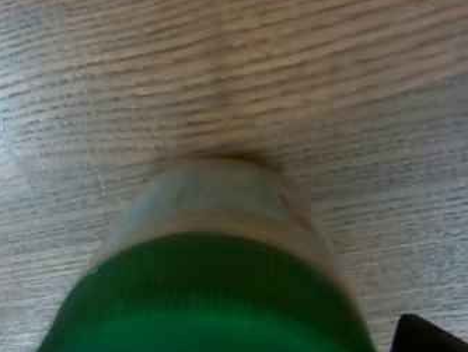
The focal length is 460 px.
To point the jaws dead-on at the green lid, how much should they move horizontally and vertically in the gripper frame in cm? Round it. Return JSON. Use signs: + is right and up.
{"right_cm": 1, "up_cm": 2}
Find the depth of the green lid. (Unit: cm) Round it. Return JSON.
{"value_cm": 7}
